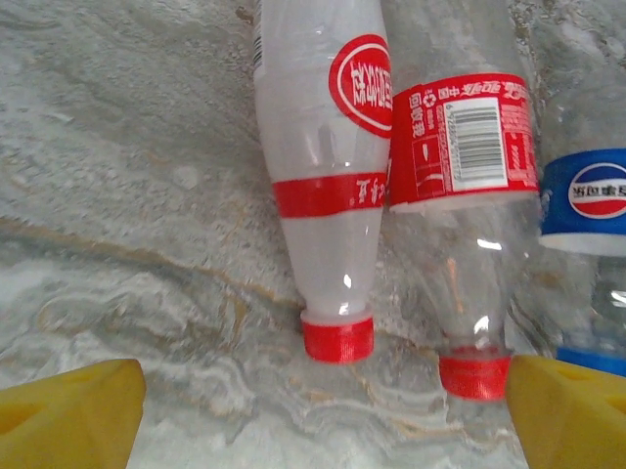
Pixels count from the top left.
Depth-wise, along the approach, the red-capped bottle at x=328, y=195 lies in front of the fingers by 6.0 cm.
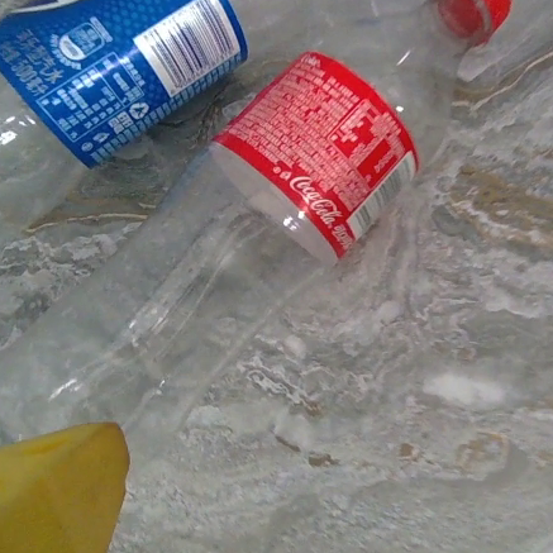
Depth-wise, along the approach, the Coca-Cola bottle at x=309, y=167 lies in front of the fingers by 8.2 cm.
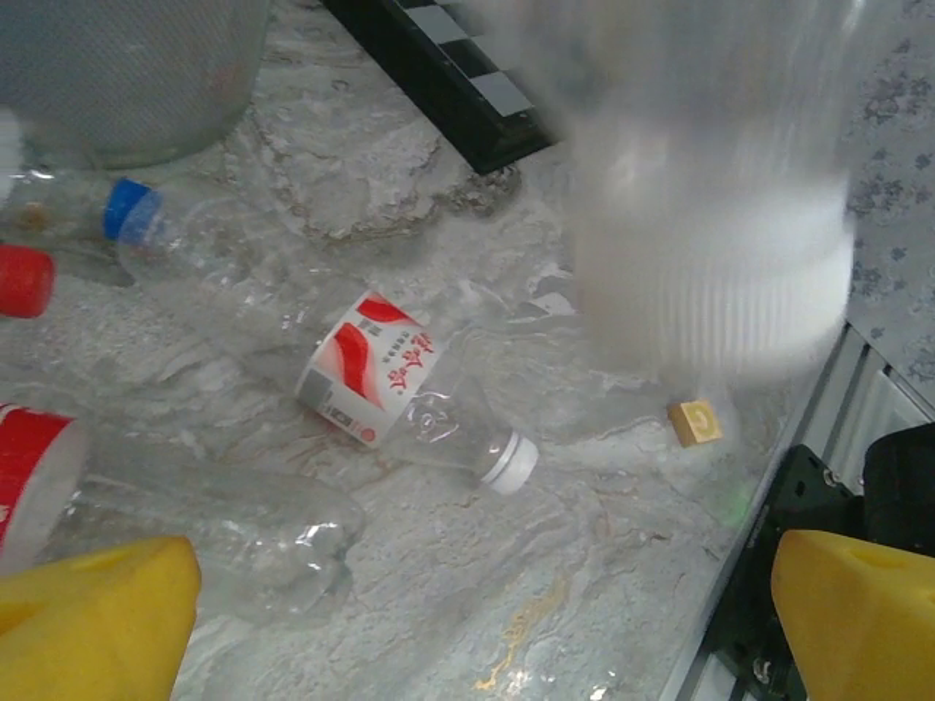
Depth-wise, along the approach, the black-and-white checkerboard at x=452, y=72 lies in front of the fingers by 41.6 cm.
